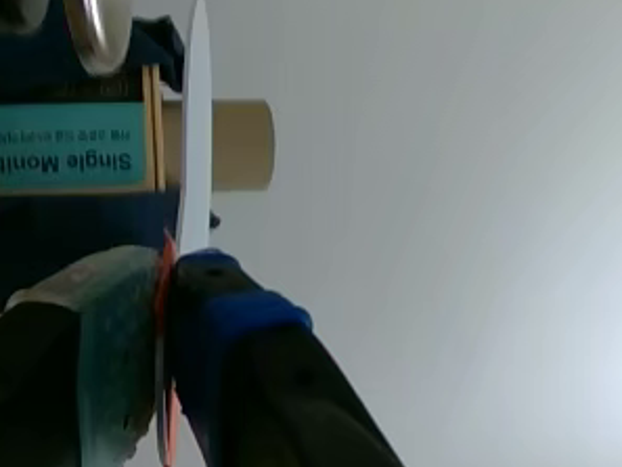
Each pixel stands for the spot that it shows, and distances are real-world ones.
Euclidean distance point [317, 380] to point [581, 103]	1172 mm.
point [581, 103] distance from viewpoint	1184 mm.
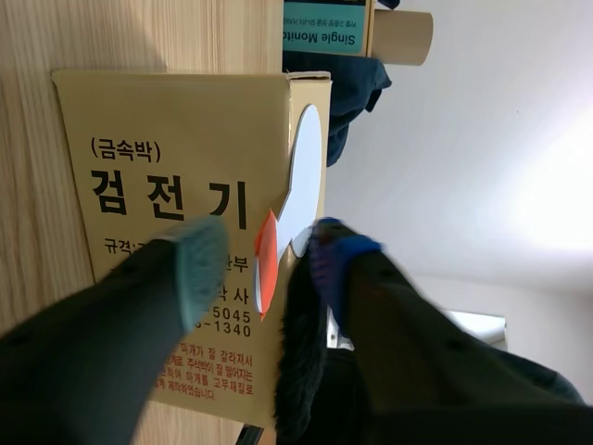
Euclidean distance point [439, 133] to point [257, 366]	1249 mm.
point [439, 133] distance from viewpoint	1255 mm.
